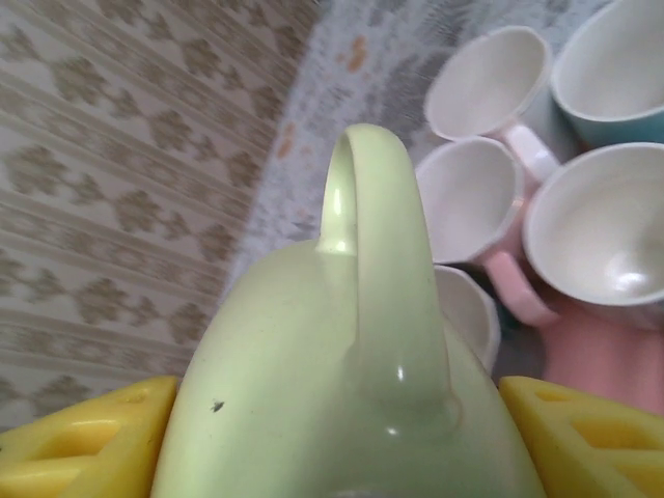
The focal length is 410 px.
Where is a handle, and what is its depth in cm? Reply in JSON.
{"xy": [515, 291], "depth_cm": 21.0}
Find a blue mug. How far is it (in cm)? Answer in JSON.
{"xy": [607, 77], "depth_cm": 23.4}
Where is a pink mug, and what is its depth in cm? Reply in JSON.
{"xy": [475, 189], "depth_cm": 27.4}
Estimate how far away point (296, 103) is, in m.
0.72
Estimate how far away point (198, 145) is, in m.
0.68
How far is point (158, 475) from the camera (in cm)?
6.9
